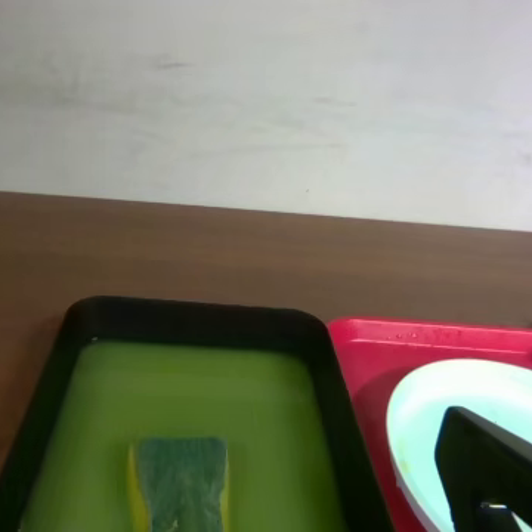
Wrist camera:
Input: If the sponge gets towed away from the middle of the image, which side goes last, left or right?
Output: right
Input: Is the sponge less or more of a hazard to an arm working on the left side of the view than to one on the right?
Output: more
